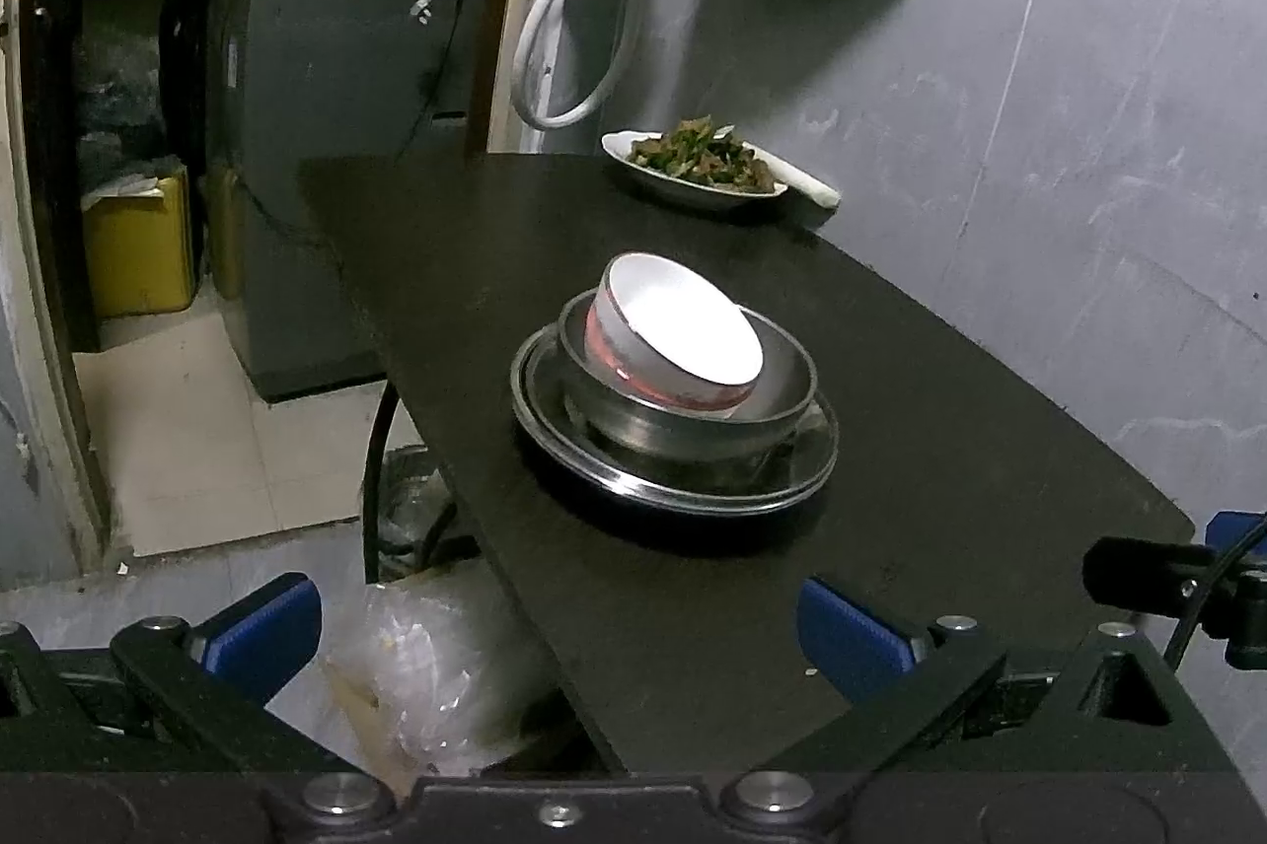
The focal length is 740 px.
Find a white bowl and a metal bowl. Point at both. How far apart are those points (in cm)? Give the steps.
White bowl: at (662, 330), depth ≈ 33.4 cm
Metal bowl: at (651, 428), depth ≈ 31.6 cm
Gap across the image ≈ 4.4 cm
Depth gap = 33.4 - 31.6 = 1.8 cm
Total distance = √(gap across the image² + depth gap²) = √(4.4² + 1.8²) = 4.8 cm
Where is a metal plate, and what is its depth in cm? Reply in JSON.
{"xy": [794, 472], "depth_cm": 34.0}
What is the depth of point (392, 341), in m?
0.43
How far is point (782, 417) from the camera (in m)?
0.32
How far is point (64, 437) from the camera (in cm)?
95.6
